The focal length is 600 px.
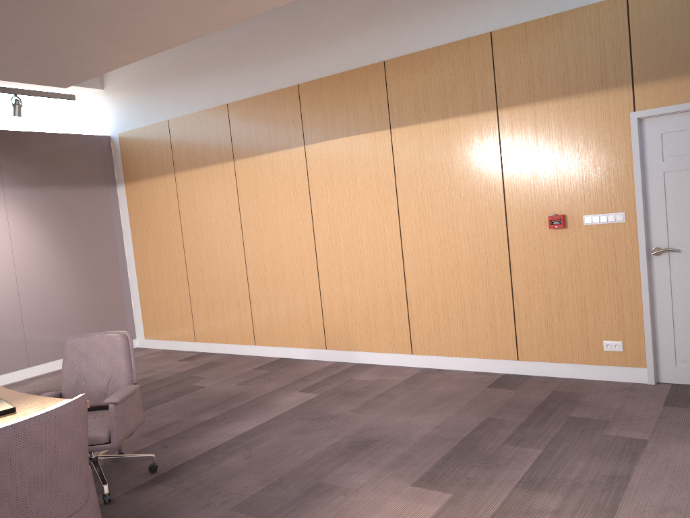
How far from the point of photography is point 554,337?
5.18m

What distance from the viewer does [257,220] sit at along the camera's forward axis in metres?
7.01

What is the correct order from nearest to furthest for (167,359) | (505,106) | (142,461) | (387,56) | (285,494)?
1. (285,494)
2. (142,461)
3. (505,106)
4. (387,56)
5. (167,359)

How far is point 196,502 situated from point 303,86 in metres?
4.38

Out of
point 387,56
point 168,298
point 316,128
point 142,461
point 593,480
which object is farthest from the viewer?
point 168,298

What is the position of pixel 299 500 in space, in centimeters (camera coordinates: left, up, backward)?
(26, -138, -343)

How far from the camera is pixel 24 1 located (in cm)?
366

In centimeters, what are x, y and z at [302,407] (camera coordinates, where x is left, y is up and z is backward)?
(37, -127, -512)

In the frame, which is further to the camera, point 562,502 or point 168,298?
point 168,298

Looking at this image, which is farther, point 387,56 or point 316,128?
point 316,128

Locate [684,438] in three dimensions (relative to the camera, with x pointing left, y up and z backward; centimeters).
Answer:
(-211, -111, -372)

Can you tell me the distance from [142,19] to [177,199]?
3782 millimetres

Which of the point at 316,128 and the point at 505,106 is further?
the point at 316,128

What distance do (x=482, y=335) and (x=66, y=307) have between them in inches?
213

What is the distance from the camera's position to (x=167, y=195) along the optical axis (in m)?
7.87

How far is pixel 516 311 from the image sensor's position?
17.6ft

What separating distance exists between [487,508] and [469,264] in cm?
276

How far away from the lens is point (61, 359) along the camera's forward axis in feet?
25.4

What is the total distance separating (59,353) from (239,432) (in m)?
4.17

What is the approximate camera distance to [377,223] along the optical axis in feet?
19.9

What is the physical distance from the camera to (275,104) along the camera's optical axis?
21.8 ft

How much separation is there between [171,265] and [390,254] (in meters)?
3.41

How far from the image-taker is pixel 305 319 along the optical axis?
677cm
